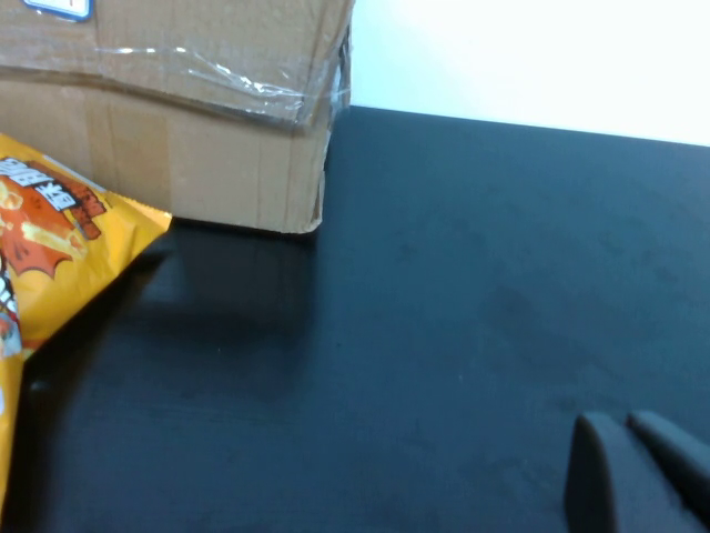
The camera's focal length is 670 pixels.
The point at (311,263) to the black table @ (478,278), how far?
About 9.7 cm.
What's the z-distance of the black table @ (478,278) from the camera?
About 38.6 cm.
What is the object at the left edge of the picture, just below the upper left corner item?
It is a shiny yellow and orange snack packet.
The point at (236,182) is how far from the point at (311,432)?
About 14.7 cm.
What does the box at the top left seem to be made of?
It seems to be made of brown cardboard.
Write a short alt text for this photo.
A taped box and a bright snack packet sit on a dark tabletop, with gripper fingertips at the lower right.
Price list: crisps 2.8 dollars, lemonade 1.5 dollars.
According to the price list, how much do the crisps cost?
The crisps cost 2.8 dollars.
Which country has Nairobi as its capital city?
Nairobi is the capital city of Kenya.
